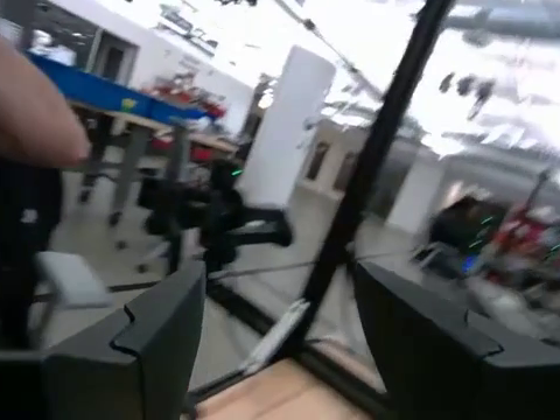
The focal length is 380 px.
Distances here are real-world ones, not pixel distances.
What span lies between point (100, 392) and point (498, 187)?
5689mm

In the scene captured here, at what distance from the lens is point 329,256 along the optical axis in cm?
66.9

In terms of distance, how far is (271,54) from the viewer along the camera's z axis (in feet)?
16.926

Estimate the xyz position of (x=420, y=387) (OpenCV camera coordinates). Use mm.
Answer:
(27, 35, 76)

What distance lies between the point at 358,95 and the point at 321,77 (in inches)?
52.57

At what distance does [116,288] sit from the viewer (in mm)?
2474

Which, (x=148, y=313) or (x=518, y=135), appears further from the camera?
(x=518, y=135)

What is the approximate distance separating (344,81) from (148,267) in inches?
142.06

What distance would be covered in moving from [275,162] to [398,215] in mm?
2269

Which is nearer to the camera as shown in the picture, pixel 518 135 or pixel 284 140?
pixel 284 140

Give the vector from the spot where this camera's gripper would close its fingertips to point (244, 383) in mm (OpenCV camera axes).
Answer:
(-56, 250, 474)

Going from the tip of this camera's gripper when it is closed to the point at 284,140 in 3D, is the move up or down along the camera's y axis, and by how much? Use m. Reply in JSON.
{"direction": "up", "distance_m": 0.754}

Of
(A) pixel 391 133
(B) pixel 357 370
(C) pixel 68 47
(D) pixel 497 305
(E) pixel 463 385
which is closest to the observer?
(E) pixel 463 385

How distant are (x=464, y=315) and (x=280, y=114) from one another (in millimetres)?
4097

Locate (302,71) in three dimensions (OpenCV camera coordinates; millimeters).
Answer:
(226, -1430, 3972)

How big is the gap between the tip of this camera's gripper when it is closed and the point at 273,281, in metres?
3.961

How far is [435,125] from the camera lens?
5249 mm

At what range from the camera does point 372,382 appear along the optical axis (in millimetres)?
713

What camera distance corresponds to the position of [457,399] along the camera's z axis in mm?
66

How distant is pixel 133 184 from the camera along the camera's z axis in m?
3.625

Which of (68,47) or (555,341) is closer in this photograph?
(555,341)

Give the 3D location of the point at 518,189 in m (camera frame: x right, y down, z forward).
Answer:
(2.919, -0.249, 4.923)

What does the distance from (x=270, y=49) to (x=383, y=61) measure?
1.482 meters

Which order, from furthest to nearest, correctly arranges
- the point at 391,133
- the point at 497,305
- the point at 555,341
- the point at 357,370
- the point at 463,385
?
1. the point at 497,305
2. the point at 555,341
3. the point at 357,370
4. the point at 391,133
5. the point at 463,385

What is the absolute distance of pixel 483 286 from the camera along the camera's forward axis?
1431mm

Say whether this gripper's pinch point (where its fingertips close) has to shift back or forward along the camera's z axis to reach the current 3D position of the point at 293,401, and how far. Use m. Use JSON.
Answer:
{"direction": "forward", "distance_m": 0.479}

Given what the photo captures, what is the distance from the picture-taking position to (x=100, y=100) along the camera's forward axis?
2445 millimetres
